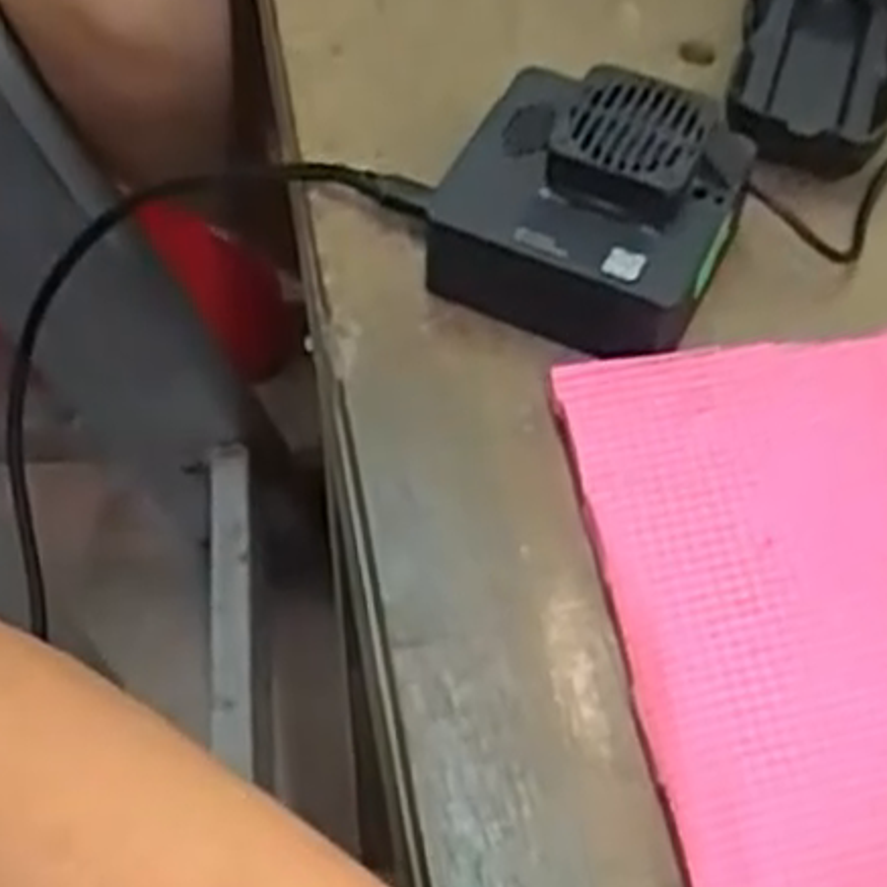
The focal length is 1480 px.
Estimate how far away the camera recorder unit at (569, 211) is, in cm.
43.0
